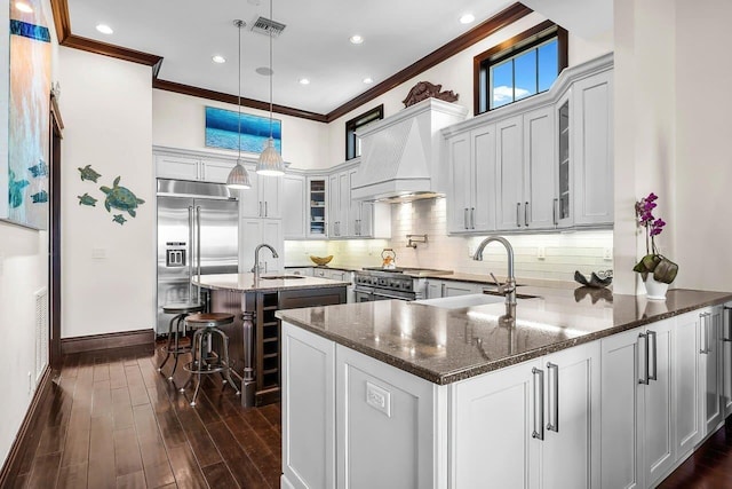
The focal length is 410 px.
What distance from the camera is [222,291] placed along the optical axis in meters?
3.76

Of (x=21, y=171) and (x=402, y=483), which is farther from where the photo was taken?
(x=21, y=171)

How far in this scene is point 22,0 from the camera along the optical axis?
210 centimetres

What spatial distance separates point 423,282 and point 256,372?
1.97 m

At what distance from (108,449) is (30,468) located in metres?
0.35

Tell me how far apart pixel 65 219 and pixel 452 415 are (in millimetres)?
4956

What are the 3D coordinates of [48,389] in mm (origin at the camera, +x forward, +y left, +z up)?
(3293, 2554, -1169)

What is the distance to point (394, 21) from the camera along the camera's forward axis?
428cm

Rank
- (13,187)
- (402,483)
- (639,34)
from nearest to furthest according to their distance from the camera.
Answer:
(402,483), (13,187), (639,34)

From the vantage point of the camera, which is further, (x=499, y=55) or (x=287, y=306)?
(x=499, y=55)

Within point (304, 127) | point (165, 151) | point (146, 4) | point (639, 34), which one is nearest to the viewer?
point (639, 34)

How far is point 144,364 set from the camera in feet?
13.5

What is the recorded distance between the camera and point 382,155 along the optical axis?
16.8 feet

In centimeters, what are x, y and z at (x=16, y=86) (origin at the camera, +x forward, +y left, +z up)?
(199, 170, 77)

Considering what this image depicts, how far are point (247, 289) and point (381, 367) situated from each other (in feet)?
6.64

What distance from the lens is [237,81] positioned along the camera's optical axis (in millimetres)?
5805

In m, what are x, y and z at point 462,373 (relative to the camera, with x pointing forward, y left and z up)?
(1.07, -0.25, -0.34)

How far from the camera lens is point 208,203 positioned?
18.3 ft

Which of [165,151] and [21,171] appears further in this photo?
[165,151]

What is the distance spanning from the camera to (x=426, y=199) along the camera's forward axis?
533 centimetres

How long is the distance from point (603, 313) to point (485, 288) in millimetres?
1843

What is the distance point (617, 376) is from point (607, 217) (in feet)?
5.14

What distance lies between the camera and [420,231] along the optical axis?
545 centimetres
